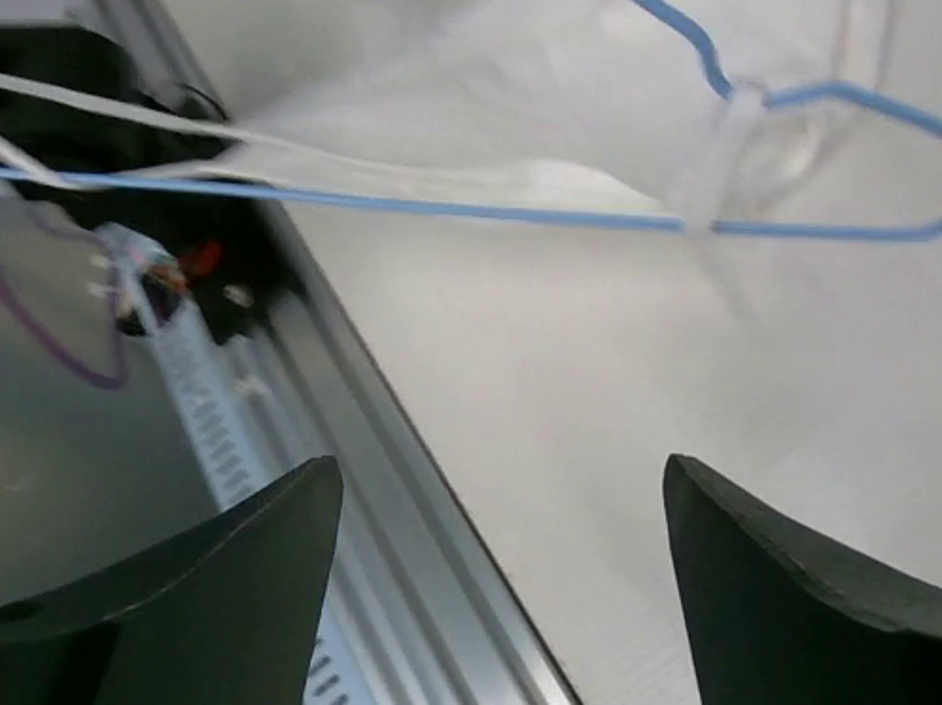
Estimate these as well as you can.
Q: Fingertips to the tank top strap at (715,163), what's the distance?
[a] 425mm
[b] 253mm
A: [b]
